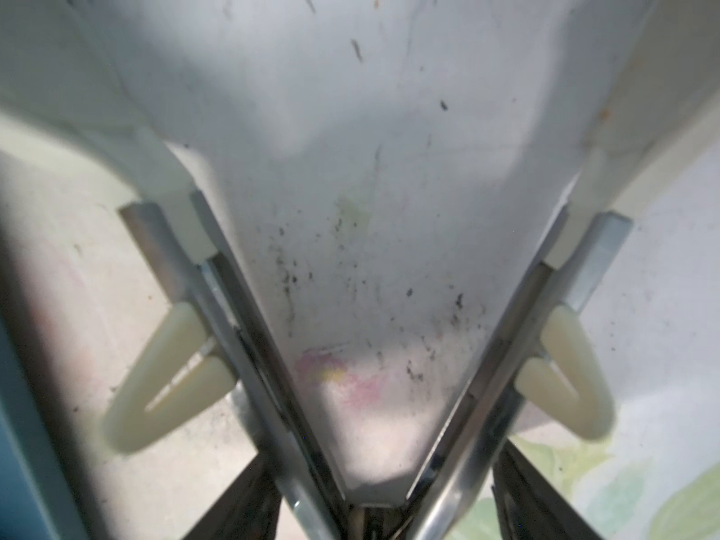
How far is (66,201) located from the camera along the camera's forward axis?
81mm

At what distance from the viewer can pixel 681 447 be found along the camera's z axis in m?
0.095

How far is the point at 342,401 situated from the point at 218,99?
8.2 cm

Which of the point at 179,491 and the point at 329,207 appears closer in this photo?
the point at 329,207

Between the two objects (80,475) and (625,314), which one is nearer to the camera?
(625,314)

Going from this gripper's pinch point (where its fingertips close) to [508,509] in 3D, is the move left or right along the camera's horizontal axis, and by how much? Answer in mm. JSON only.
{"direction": "right", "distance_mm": 33}

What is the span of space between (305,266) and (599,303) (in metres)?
0.085

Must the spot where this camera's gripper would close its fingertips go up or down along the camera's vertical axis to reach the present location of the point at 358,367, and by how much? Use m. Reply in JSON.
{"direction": "up", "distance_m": 0.027}

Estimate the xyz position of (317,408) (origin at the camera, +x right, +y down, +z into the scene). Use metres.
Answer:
(-0.013, 0.041, 0.095)

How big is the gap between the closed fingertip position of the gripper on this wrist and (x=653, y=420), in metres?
0.093

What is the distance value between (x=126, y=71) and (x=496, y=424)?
0.379 feet

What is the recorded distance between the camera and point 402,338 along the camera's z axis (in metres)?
0.088

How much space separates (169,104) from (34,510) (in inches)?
5.02

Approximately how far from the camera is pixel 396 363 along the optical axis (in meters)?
0.090

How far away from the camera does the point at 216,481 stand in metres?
0.104

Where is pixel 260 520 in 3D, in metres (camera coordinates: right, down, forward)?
(-0.025, 0.060, 0.077)

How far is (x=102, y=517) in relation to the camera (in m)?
0.109

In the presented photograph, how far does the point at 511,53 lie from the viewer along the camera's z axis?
0.224ft

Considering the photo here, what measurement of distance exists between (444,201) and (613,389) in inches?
3.15

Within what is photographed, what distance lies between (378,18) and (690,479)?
173 mm

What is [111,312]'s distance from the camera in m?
0.089

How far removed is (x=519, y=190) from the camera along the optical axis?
7.6 centimetres

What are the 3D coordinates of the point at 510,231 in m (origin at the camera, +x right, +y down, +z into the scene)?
(0.041, -0.010, 0.079)

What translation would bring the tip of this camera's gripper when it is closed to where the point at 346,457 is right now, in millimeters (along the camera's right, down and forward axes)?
(-11, 4, 8)
